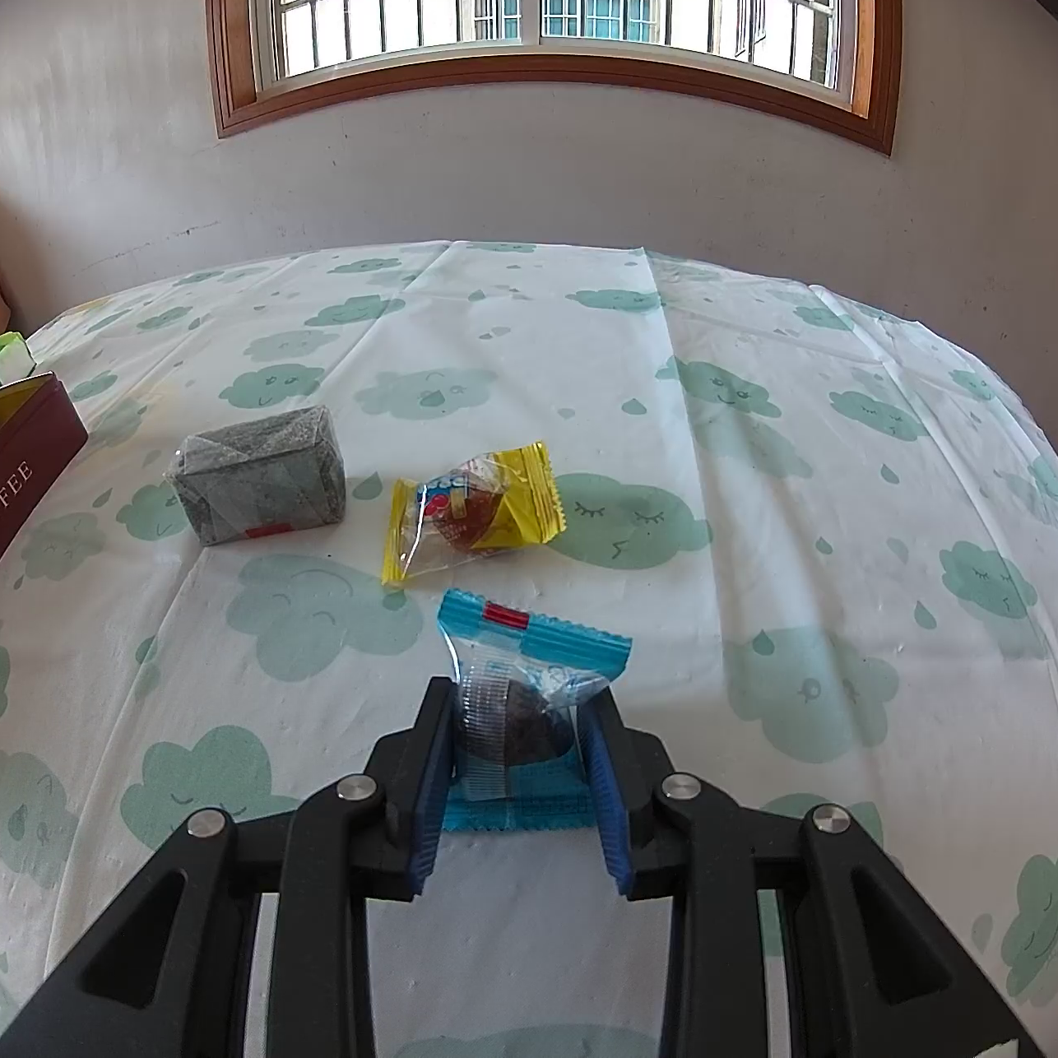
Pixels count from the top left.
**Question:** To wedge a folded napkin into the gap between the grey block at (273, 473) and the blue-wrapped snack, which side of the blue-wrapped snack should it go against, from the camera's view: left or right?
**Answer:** Left

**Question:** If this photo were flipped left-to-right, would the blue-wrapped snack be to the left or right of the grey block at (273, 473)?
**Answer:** Left

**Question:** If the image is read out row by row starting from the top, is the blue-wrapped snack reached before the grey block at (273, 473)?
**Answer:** No

